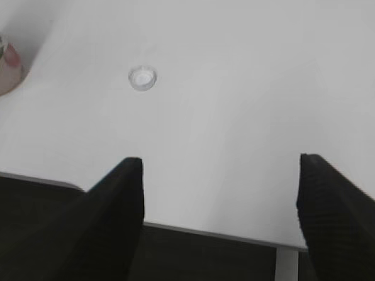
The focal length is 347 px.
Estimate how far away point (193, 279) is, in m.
0.951
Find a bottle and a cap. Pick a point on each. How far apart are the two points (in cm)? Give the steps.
Bottle: at (8, 65), depth: about 36.5 cm
Cap: at (142, 78), depth: about 39.9 cm
Difference across the image: about 13.1 cm
Depth difference = 39.9 - 36.5 = 3.4 cm
Distance = sqrt(difference across the image^2 + depth difference^2) = sqrt(13.1^2 + 3.4^2) = 13.5 cm
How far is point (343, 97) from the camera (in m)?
0.400
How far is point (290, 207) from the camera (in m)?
0.335
